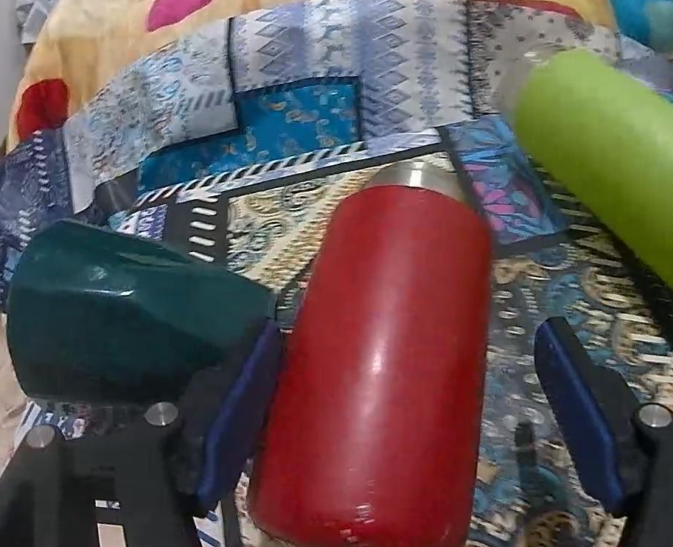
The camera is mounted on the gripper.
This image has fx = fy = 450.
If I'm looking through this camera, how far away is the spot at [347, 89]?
About 36.5 cm

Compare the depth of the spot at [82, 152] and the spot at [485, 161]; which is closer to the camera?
The spot at [485, 161]

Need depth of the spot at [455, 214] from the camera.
About 13.0 cm

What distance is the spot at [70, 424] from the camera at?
About 16.8 cm

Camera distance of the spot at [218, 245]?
About 21.8 cm

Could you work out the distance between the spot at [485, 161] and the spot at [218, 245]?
About 14.1 cm

